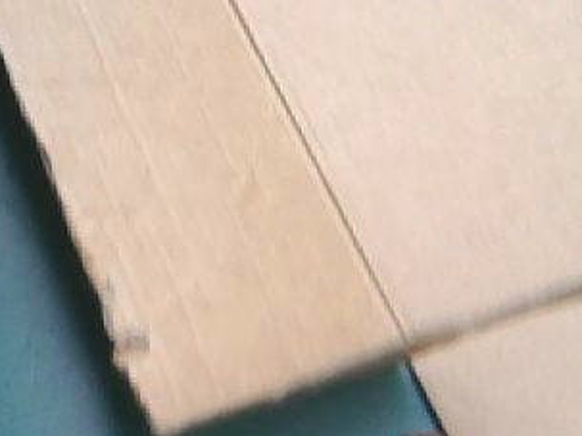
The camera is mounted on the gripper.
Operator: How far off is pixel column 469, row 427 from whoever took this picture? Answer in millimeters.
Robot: 275 mm
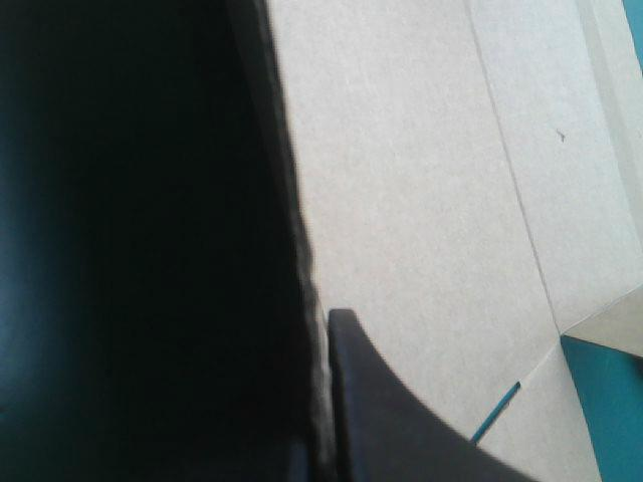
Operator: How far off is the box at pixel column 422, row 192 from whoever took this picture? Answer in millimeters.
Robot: 216 mm
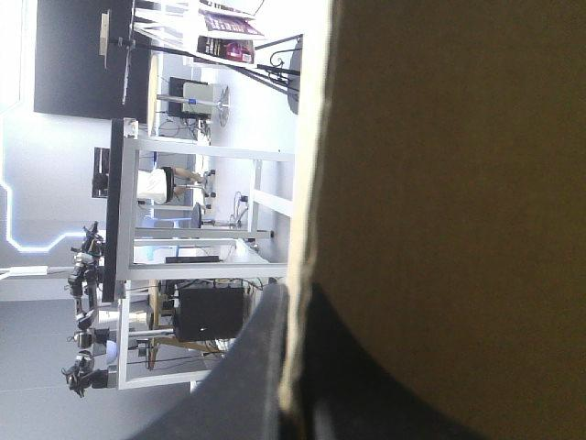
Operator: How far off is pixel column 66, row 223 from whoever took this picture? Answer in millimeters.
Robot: 4953 mm
